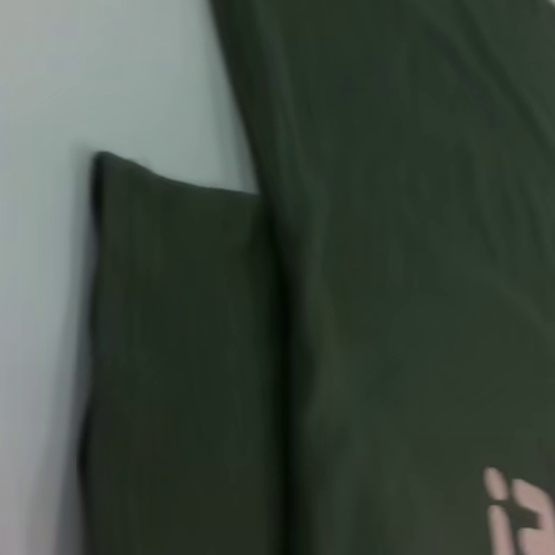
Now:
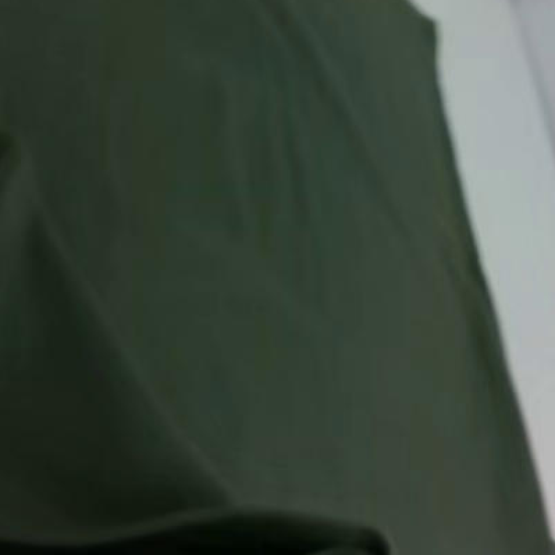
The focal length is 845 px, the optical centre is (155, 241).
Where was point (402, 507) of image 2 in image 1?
out of view
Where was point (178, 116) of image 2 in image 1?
[446, 173]
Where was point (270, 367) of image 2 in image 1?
[529, 375]
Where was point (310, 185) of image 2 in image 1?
[545, 227]
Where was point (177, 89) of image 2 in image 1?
[443, 152]
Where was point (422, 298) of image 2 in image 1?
out of view
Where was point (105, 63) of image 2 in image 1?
[394, 135]
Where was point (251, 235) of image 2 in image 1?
[505, 269]
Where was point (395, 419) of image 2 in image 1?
out of view
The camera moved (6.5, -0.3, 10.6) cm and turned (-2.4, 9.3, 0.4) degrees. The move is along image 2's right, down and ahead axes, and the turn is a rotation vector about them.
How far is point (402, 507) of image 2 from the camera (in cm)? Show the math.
Match in image 1: out of view, so can't triangulate
Depth by eye ≈ 36.3 cm
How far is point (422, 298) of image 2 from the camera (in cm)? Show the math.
Match in image 1: out of view, so can't triangulate
Depth by eye ≈ 46.5 cm
